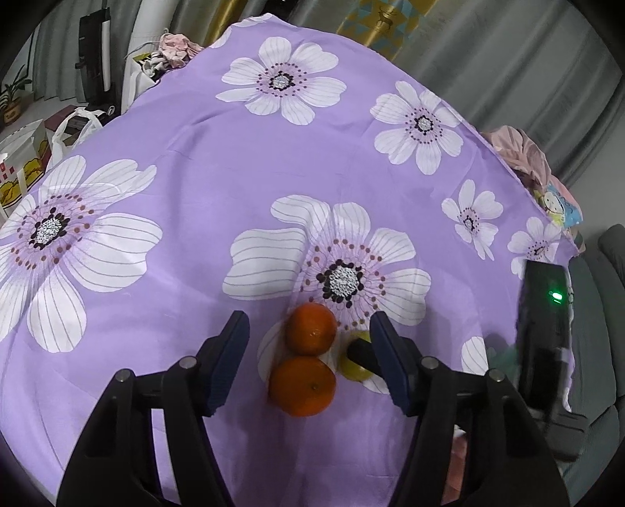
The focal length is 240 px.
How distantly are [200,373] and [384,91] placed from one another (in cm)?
57.6

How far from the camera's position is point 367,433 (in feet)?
0.527

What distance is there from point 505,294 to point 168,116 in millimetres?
797

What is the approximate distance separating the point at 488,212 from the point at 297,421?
70.3 cm

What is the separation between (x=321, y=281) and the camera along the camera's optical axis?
0.750ft

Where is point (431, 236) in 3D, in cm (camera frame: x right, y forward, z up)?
(20.8, 38.8, 3.2)

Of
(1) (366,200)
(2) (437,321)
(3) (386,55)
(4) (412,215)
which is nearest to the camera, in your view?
(2) (437,321)

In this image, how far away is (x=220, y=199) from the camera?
23.1 cm

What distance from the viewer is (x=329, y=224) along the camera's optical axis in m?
0.253

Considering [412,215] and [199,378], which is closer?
[199,378]

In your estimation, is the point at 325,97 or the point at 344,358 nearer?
the point at 344,358

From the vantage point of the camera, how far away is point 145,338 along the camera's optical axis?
0.441ft

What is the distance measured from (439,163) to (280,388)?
1.885 feet

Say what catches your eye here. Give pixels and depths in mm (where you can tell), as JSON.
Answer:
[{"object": "grey sofa", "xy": [602, 312]}, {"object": "purple flowered cloth", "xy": [195, 194], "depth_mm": 221}]

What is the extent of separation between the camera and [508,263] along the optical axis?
1.918 feet

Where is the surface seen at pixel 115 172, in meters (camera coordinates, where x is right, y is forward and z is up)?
(-0.218, 0.183, 0.090)

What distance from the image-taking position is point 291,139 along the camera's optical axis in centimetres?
37.2

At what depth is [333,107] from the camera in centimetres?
43.5
